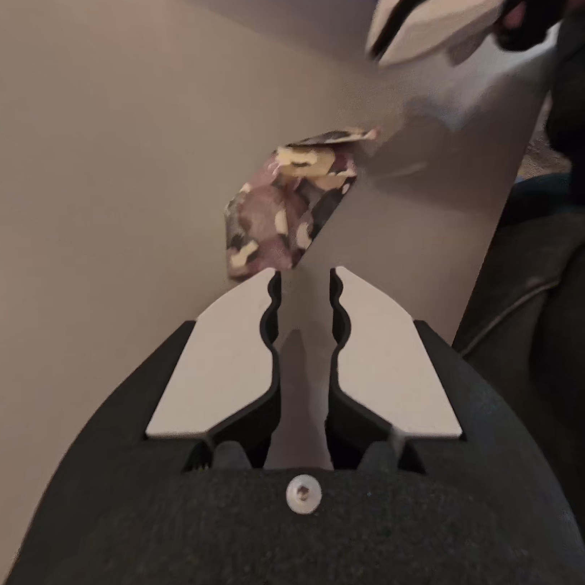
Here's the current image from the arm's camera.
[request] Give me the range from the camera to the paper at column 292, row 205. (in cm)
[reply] 21.5
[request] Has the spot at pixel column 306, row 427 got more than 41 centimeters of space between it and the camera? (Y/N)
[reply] N.
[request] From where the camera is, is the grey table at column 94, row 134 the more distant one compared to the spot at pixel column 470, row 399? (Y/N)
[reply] Y.
